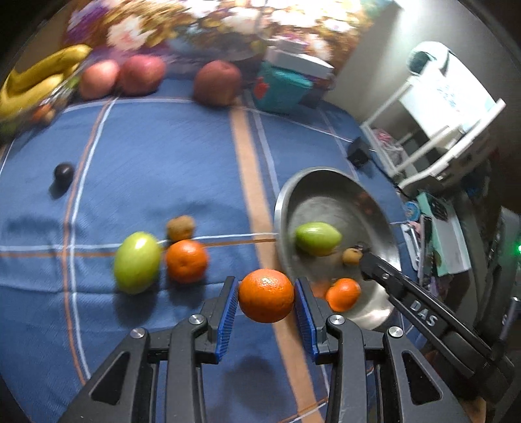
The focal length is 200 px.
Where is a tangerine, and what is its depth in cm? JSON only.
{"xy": [342, 295], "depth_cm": 19.6}
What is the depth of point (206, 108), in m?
0.257
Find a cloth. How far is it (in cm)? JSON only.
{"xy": [154, 159], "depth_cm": 19.3}
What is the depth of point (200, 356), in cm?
6.6
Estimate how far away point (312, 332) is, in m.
0.075
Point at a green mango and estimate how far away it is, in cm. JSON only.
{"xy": [317, 238], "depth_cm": 21.1}
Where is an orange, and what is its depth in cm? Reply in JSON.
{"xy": [266, 295], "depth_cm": 11.2}
